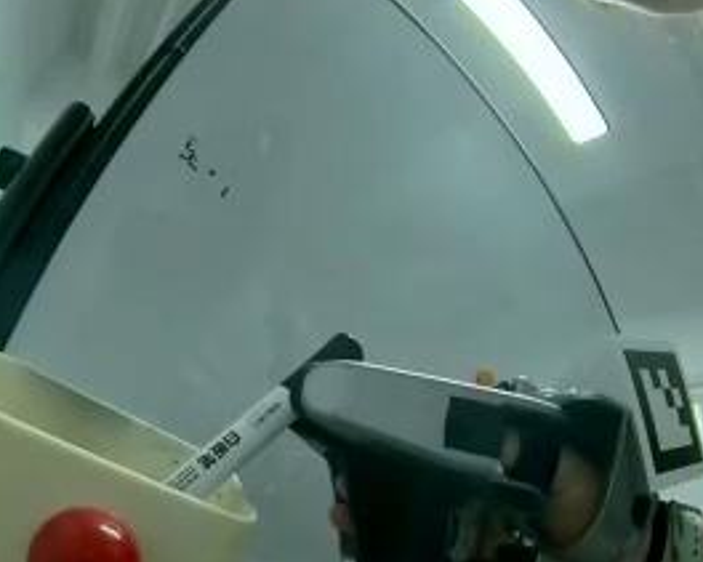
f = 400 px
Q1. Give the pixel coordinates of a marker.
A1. 235,448

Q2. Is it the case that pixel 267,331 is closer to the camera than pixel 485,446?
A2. Nope.

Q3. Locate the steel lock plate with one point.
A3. No steel lock plate in view.

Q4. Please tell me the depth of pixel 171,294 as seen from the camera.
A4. About 24.1 cm.

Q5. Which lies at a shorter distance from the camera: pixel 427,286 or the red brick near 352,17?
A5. Not in frame.

